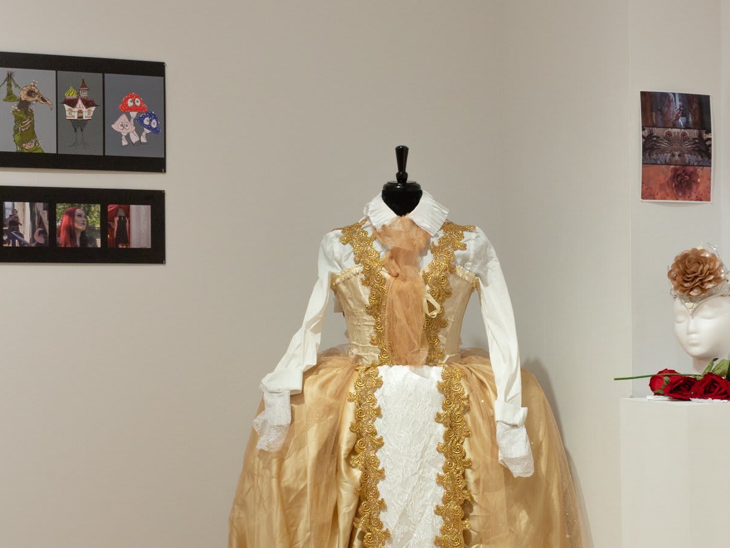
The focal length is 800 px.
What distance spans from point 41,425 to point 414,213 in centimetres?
150

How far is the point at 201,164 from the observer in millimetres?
2886

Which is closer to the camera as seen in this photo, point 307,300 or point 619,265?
point 619,265

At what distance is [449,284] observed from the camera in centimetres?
234

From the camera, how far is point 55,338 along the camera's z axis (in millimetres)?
2772

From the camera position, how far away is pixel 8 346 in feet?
8.98

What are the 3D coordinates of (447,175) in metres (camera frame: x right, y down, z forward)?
(0.32, -0.38, 3.08)

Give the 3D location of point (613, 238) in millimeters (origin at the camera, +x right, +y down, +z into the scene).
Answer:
(722, -103, 2338)

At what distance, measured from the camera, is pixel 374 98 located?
303 centimetres

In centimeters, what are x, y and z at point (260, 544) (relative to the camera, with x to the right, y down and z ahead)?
(-28, 72, 215)

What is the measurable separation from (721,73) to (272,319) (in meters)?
1.68

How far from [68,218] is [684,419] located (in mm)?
2062

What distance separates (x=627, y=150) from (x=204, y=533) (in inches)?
76.1

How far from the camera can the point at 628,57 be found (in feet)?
7.46

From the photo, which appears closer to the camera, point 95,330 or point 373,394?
point 373,394

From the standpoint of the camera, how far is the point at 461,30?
3111 mm

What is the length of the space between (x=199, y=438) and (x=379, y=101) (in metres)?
1.41

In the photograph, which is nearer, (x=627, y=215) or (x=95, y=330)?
(x=627, y=215)

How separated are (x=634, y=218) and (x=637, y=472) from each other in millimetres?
702

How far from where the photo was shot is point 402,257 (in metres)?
2.30

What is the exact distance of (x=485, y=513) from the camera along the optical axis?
2139mm
